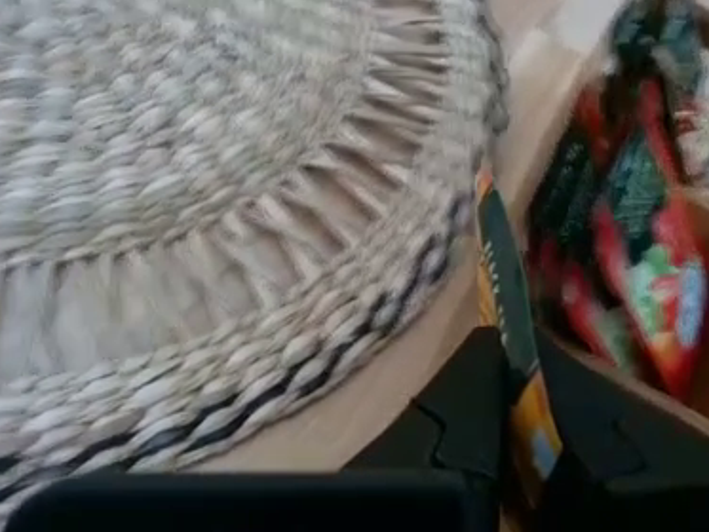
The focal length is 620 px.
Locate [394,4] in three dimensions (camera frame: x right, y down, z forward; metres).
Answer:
(0.018, -0.118, 0.275)

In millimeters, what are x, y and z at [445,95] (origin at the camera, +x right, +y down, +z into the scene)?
(38, -71, 252)

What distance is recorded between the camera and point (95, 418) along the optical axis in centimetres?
16.6

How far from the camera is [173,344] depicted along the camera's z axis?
0.588ft

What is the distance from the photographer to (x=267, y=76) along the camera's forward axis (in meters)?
0.24

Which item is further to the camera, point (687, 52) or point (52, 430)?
point (687, 52)

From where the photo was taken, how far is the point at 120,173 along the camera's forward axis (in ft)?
0.67

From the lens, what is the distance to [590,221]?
0.16m

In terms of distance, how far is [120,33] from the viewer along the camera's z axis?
0.23 m

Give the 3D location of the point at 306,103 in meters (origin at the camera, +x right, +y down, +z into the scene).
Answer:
(-0.017, -0.061, 0.235)

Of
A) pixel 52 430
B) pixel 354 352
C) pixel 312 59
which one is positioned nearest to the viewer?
pixel 52 430

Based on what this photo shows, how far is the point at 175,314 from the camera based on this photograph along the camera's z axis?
0.18 metres

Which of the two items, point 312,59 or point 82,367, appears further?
point 312,59

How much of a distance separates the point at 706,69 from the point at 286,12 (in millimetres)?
167

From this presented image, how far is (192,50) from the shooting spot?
23.6 centimetres

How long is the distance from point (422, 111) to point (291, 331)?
0.360 feet

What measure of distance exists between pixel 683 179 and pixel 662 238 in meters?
0.04

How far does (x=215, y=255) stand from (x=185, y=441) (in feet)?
0.18

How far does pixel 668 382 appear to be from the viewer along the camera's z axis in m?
0.15

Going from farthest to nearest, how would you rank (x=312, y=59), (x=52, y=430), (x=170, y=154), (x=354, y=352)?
(x=312, y=59), (x=170, y=154), (x=354, y=352), (x=52, y=430)

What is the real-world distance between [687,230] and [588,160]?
0.04m

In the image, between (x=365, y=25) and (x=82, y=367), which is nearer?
(x=82, y=367)

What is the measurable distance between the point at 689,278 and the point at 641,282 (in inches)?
1.01
